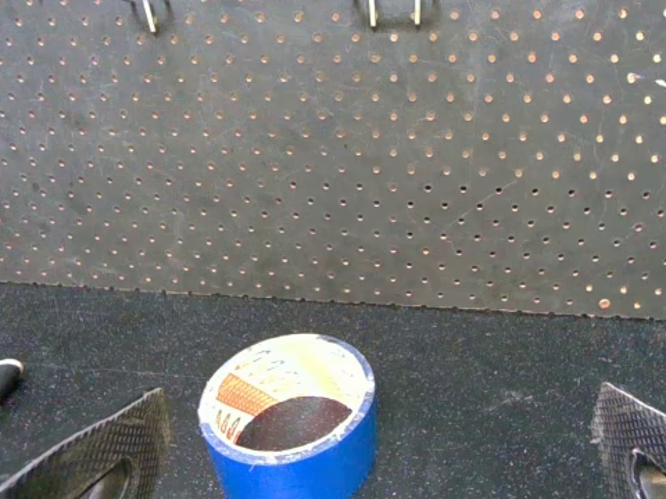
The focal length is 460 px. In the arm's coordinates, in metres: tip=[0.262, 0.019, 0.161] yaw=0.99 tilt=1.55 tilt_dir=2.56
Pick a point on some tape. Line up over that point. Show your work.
Tape: pixel (292, 415)
Going straight down, the gripper lands: below the image
Gap right in the image ≈ -0.061 m
Gap up in the image ≈ 0.124 m
Image right, in the arm's axes = (cos(yaw), sin(yaw)) = (cos(0.99), sin(0.99)) = (0.549, 0.836)
Image up, in the arm's axes = (-sin(yaw), cos(yaw)) = (-0.836, 0.549)
Move = gap right × image right + gap up × image up = -0.061 × (0.549, 0.836) + 0.124 × (-0.836, 0.549) = (-0.137, 0.017) m
Target = tip + move = (0.262, 0.019) + (-0.137, 0.017) = (0.125, 0.036) m
Length of the move = √((-0.137)² + 0.017²) = 0.138 m
Lined up before moving (within 0.02 m)? 0.138 ≥ 0.02, so no
